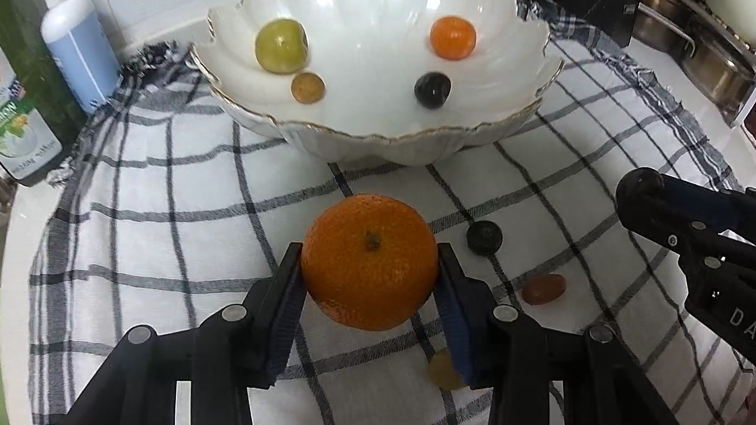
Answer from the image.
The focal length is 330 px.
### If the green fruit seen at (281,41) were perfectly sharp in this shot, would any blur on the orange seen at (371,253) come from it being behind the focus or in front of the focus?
in front of the focus

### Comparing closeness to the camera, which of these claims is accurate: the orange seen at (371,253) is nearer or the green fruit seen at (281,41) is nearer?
the orange is nearer

